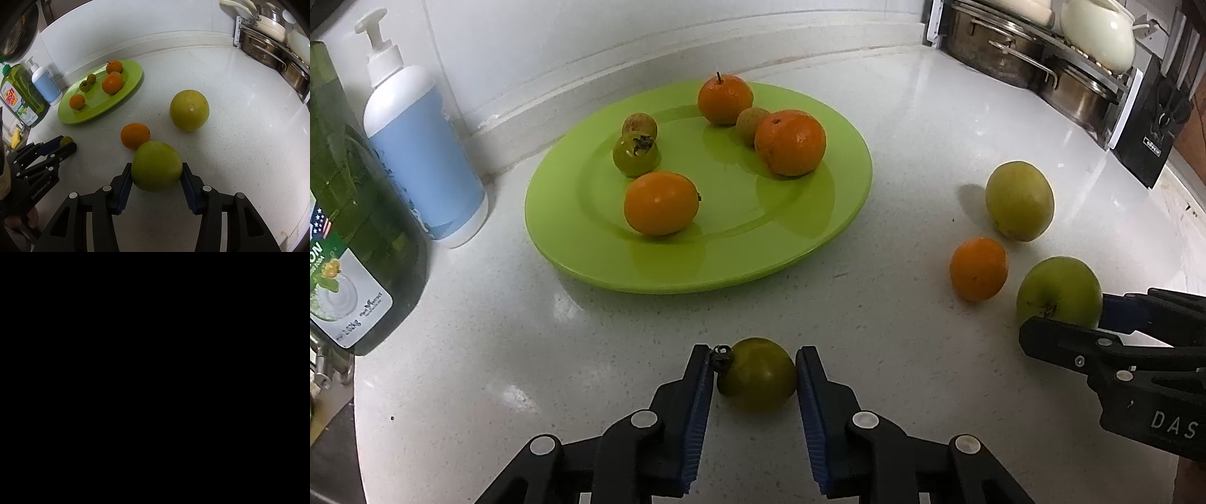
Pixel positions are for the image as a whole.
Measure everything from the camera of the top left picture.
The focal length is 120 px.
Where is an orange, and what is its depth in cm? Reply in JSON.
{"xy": [135, 135], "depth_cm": 13.4}
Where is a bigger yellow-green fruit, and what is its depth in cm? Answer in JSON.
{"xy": [189, 110], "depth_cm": 12.4}
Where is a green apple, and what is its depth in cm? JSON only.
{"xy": [157, 166], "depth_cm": 9.1}
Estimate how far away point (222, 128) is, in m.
0.151
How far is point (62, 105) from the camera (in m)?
0.218
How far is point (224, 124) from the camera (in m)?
0.154
